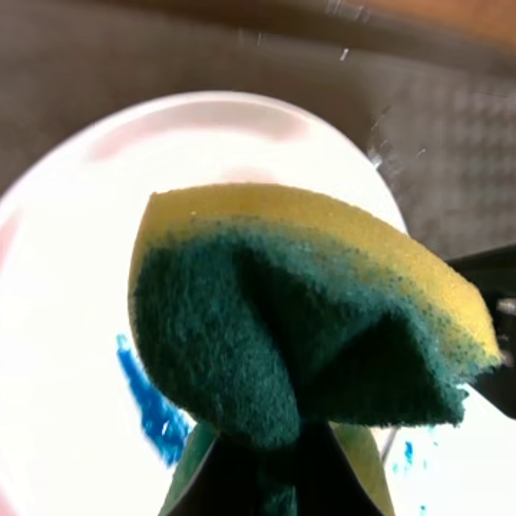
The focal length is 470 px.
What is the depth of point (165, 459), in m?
0.179
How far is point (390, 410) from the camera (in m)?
0.076
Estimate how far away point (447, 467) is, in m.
0.302
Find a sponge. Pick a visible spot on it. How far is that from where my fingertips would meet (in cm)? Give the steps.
Where the fingertips would meet: pixel (274, 423), depth ≈ 9.5 cm
Sponge: pixel (308, 321), depth ≈ 7.2 cm
Forward = object depth − fingertip depth = 7.2 − 9.5 = -2.3 cm
Right of the fingertips ≈ 0.6 cm
Down from the fingertips ≈ -2.4 cm
Straight-line distance = √(forward² + right² + down²) = √((-2.3)² + 0.6² + (-2.4)²) = 3.4 cm
